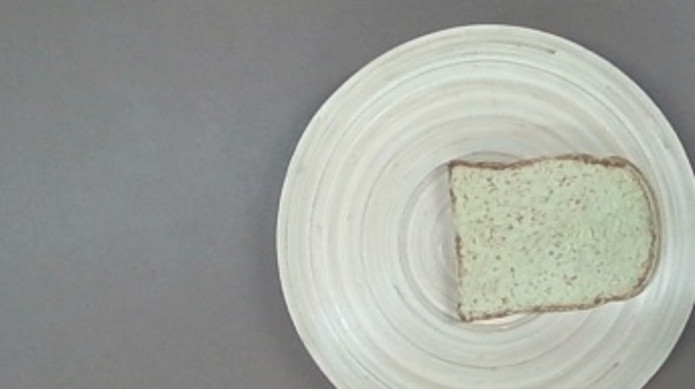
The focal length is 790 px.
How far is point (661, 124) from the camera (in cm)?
54.2
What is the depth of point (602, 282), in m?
0.56
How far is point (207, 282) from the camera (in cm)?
61.1
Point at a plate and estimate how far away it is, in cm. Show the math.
Pixel: (467, 92)
Edge pixels: (312, 356), (666, 120)
Apparent size = √((666 − 312)² + (356 − 120)²) = 425 px
Actual size ≈ 30.3 cm
Distance from the camera = focal length × actual size ÷ apparent size = 790 × 30.3 ÷ 425 = 56.3 cm
